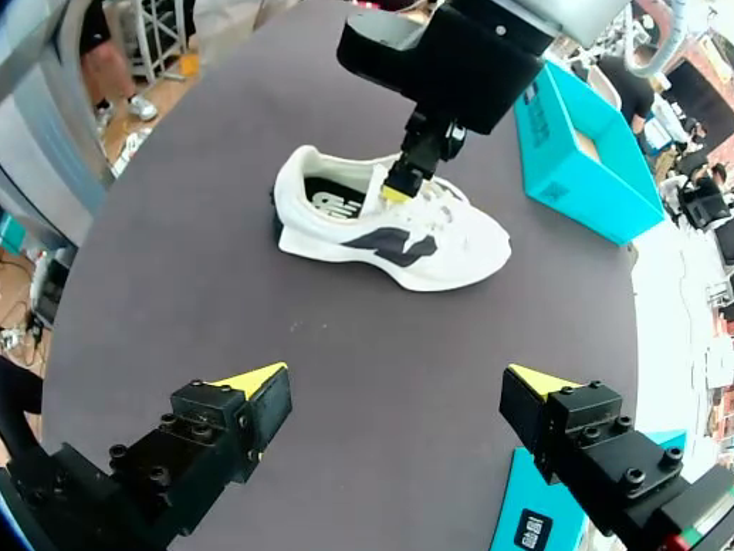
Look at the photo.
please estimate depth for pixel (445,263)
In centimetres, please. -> 32.5 centimetres
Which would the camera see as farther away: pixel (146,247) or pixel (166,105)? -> Pixel (166,105)
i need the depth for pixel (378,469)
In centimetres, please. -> 27.9 centimetres
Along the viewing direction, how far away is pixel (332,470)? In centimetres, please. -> 27.0 centimetres
